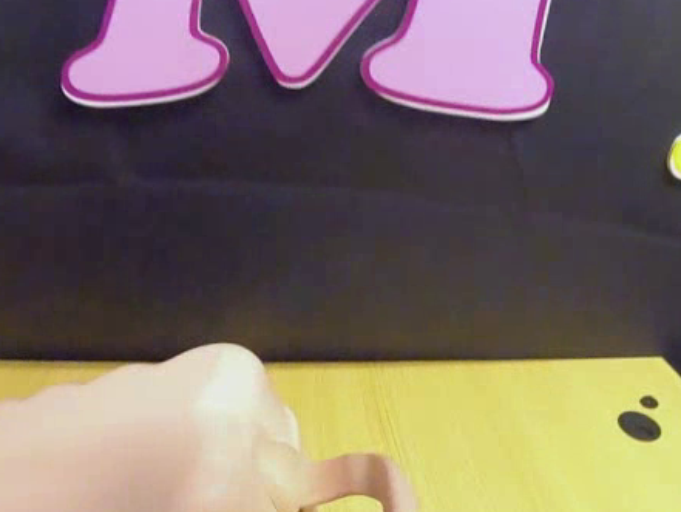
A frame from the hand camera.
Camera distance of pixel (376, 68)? The depth is 13.5 in.
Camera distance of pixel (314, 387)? The depth is 20.6 in.
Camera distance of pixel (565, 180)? The depth is 16.4 in.
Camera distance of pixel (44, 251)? The depth is 15.8 in.
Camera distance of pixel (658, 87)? The depth is 14.4 in.
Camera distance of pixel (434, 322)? The depth is 20.2 in.
